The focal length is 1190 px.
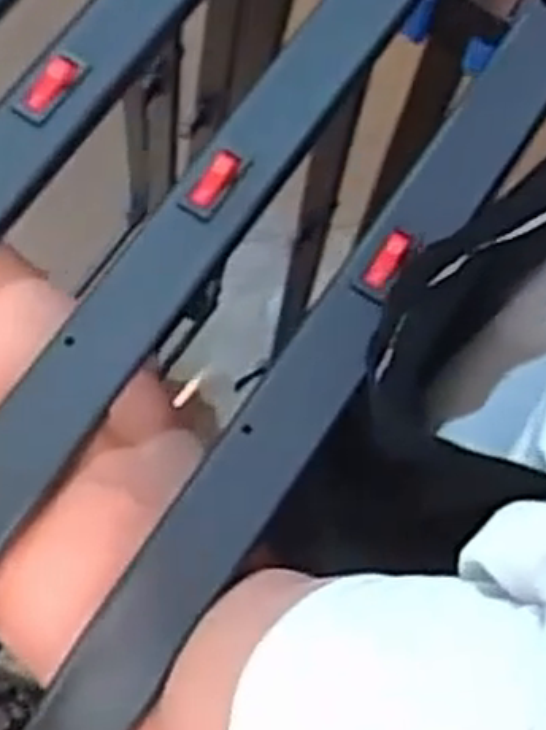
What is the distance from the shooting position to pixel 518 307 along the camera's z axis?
0.446 m

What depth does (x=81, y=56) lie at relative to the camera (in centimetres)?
41.4

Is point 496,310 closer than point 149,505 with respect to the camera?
No

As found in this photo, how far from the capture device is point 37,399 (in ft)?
1.286

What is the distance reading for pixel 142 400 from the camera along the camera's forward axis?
419mm

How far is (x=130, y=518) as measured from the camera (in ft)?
1.292

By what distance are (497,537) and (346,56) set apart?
208 mm

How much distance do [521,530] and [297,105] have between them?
0.195 meters

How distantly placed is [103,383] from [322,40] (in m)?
0.154

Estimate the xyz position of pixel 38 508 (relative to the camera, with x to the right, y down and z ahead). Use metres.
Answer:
(-0.076, 0.046, 0.388)

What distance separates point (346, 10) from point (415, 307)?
122mm

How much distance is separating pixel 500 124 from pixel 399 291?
3.19 inches

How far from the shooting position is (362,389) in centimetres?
39.8

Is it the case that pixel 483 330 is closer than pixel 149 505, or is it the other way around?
pixel 149 505

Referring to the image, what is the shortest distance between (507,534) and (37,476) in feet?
0.523

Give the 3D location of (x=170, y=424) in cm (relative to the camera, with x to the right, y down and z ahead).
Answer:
(-3.7, 2.1, 42.9)

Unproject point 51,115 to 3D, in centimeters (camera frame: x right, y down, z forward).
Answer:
(-7.7, -8.7, 40.9)

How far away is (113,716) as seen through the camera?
382mm

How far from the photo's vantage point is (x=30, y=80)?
410mm

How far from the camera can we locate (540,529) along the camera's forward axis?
0.289 meters

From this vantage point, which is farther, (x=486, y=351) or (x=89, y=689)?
(x=486, y=351)
